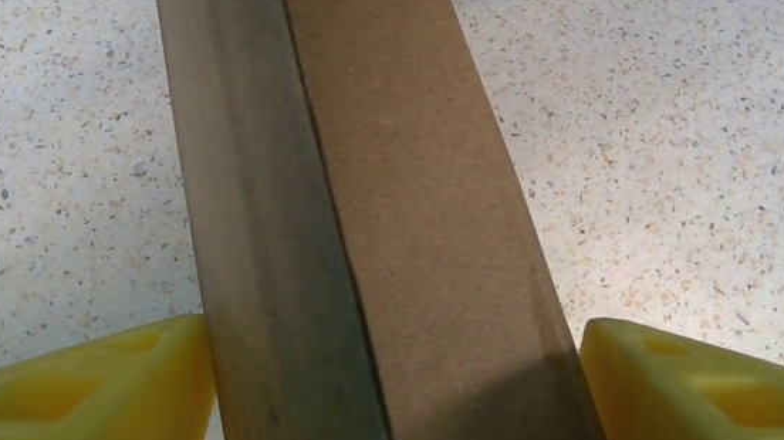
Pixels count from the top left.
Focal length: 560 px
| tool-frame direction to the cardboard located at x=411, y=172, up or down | up |
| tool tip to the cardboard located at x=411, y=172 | 3.0 cm |
